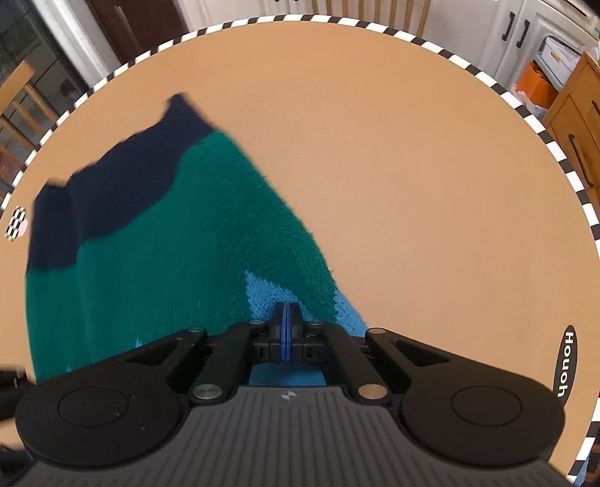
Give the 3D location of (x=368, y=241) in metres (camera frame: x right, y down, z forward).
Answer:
(0.059, -0.004, 0.214)

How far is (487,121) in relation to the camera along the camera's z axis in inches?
9.81

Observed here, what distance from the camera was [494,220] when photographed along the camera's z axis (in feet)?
0.683

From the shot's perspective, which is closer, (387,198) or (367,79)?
(387,198)

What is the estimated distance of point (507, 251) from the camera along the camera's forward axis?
197mm

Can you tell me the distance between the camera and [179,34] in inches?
54.82

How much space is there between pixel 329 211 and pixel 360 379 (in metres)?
0.173

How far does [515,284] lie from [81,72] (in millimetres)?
2594

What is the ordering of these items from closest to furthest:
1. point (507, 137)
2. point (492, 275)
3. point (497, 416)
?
1. point (497, 416)
2. point (492, 275)
3. point (507, 137)

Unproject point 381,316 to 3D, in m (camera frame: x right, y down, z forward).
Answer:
(0.065, 0.050, 0.193)

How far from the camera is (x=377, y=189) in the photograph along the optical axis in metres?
0.229

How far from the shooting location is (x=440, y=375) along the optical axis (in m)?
0.063

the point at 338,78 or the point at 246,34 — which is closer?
the point at 338,78

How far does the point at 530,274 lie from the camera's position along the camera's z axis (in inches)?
7.37

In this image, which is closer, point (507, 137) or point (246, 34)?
point (507, 137)

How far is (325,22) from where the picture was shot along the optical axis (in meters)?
0.347

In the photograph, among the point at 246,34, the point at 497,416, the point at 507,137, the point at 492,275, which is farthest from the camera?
the point at 246,34

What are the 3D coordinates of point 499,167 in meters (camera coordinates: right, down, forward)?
(0.215, -0.082, 0.227)

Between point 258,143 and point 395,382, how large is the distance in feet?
0.791

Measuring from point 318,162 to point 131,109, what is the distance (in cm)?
28.3

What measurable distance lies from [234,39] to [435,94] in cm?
30.9

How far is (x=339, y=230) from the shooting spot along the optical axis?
219mm

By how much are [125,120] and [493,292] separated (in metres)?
0.461
